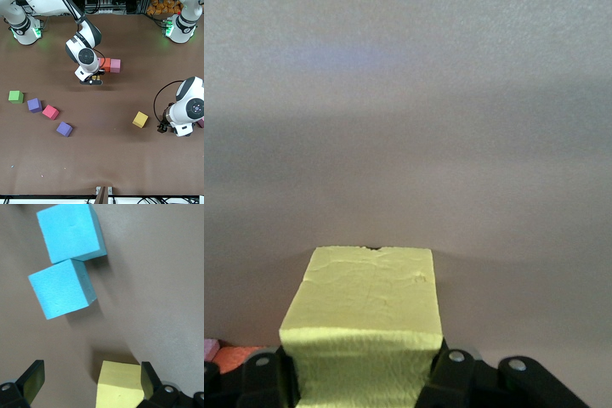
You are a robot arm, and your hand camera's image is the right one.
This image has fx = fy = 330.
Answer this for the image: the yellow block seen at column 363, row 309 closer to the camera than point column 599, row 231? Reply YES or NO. YES
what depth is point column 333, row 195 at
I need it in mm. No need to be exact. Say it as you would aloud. One hundred fifty-eight millimetres
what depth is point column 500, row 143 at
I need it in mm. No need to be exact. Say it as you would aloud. One hundred fifty millimetres
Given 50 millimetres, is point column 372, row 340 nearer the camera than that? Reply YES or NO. NO
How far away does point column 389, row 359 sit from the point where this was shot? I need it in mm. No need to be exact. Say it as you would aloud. One hundred fifteen millimetres
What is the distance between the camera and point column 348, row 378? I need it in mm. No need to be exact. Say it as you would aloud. One hundred seventeen millimetres
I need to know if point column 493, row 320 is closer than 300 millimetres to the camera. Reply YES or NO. YES
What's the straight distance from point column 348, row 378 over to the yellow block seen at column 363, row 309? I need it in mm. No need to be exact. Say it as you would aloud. Twenty-five millimetres
